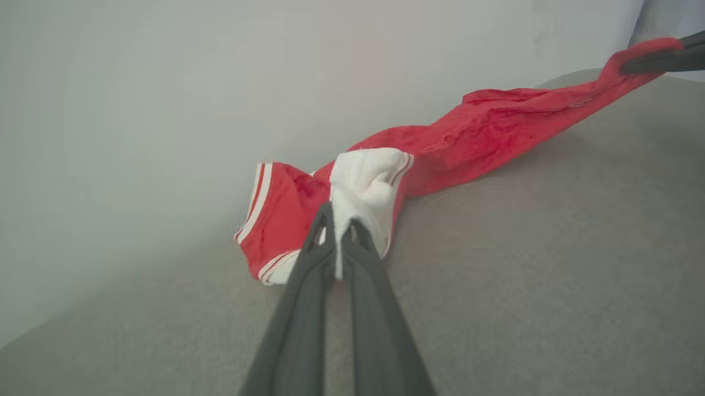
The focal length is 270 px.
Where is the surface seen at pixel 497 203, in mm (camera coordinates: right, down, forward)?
(150, 15, 276)

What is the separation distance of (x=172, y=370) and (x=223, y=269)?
4.04 inches

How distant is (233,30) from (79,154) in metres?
0.265

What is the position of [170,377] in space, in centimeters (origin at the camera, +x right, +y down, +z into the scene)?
(-14.2, 14.8, 20.1)

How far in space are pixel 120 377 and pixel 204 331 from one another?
7.3 centimetres

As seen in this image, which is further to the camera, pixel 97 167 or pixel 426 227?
pixel 97 167

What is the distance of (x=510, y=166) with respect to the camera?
32.2cm

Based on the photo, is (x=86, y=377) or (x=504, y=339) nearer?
(x=504, y=339)

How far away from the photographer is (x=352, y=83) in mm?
435

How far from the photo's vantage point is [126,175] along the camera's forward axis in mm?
378

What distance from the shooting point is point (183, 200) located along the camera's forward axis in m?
0.425

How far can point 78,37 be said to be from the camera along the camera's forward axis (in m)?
0.288

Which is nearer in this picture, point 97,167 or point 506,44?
point 97,167

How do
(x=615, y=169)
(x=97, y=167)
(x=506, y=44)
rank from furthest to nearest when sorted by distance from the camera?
(x=506, y=44) > (x=97, y=167) > (x=615, y=169)

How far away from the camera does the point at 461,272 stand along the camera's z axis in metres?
0.221

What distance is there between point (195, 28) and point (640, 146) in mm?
560

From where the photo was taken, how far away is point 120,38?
0.304 meters

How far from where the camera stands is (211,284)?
277 mm

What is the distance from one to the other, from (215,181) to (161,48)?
19.5 cm

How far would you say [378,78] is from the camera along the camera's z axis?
1.469 ft

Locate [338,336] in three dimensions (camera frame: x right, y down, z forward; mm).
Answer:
(-9, 104, 188)

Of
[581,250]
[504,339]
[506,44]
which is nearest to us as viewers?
[504,339]

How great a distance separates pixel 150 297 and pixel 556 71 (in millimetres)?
850
